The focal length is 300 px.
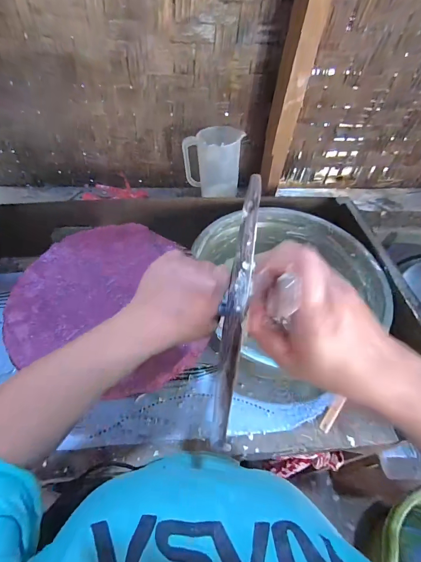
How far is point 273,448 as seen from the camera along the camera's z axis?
59.0 cm

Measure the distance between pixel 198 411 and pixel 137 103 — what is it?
0.71 m

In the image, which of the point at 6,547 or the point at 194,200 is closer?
the point at 6,547

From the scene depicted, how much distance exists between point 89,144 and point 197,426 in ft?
2.45

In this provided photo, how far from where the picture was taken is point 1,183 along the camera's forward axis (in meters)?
0.86

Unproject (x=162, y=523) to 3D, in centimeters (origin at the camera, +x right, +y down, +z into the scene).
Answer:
(-4.2, 20.9, 25.6)

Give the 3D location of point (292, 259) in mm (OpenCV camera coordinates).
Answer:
(47, -12, 179)

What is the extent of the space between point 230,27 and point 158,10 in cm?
14.3

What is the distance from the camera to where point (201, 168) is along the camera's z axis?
0.84m

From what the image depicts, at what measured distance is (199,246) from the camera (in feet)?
2.20

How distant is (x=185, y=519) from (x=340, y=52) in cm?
88.8

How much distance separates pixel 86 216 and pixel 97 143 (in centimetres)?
19.3

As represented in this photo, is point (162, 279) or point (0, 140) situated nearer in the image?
point (162, 279)

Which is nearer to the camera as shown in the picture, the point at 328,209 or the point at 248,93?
the point at 248,93

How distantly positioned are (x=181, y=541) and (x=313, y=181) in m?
1.01

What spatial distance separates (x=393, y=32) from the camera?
0.67 meters

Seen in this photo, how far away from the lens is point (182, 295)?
11.22 inches

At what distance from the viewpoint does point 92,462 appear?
21.46 inches

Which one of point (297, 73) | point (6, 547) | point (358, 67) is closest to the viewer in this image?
point (6, 547)

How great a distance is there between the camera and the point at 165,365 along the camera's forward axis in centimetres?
45.7

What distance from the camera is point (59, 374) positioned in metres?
0.26

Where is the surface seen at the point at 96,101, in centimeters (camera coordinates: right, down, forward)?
(-27.1, -42.1, 70.6)

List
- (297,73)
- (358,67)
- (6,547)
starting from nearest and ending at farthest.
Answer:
1. (6,547)
2. (297,73)
3. (358,67)
